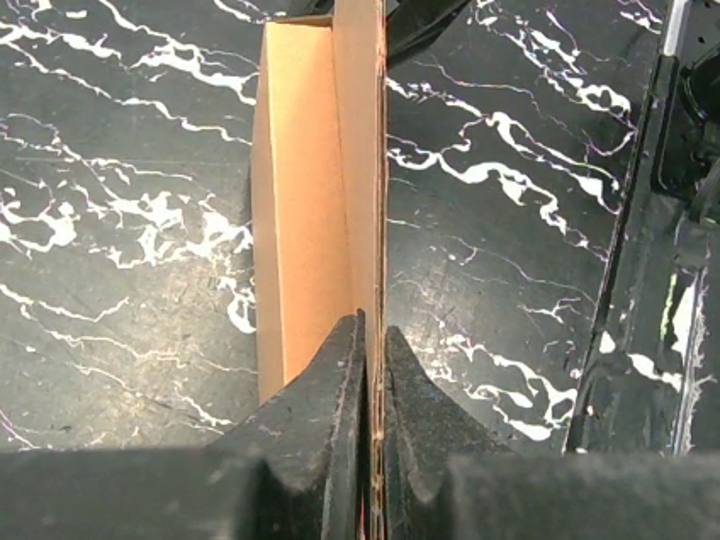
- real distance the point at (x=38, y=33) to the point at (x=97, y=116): 0.065 m.
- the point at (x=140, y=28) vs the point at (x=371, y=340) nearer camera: The point at (x=371, y=340).
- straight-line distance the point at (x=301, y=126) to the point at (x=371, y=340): 0.148 m.
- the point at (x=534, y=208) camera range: 0.444 m.
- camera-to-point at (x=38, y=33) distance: 0.399 m.
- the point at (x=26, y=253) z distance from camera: 0.359 m.
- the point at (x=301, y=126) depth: 0.257 m.
